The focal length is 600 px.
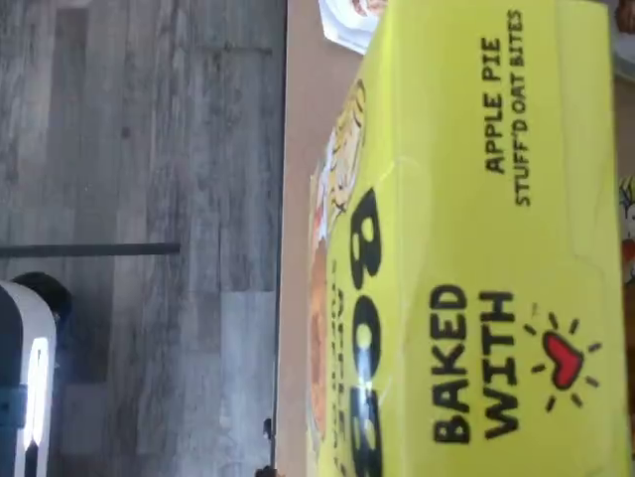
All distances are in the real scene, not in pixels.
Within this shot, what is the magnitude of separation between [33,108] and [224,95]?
0.315 meters

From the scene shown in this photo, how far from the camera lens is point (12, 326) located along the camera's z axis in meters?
0.625

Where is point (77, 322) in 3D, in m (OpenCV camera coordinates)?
(-0.391, 0.115, 0.949)

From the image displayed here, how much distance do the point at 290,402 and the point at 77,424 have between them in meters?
0.788

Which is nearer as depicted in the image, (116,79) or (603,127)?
(603,127)

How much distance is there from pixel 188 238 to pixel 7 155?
12.74 inches

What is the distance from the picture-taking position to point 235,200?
99.7 centimetres

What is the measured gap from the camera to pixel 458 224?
0.115 metres

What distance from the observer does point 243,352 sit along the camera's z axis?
0.959 metres

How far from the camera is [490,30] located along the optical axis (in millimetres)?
121

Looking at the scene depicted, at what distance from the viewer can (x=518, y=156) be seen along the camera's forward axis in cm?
11.7

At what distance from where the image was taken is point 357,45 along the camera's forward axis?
0.890 feet

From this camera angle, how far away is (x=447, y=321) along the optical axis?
4.41 inches

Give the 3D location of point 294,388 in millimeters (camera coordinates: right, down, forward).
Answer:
(-14, 59, 257)

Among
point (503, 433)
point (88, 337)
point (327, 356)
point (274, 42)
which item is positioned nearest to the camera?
point (503, 433)

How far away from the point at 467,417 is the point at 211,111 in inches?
38.25

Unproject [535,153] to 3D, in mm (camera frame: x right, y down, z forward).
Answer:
(41, -19, 118)

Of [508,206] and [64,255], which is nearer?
[508,206]

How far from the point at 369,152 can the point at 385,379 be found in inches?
1.94

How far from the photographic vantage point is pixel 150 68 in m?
1.023

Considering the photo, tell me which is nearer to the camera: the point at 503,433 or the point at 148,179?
the point at 503,433

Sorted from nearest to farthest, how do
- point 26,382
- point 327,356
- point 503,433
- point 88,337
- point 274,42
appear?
point 503,433
point 327,356
point 26,382
point 88,337
point 274,42

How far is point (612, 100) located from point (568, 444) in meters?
0.070
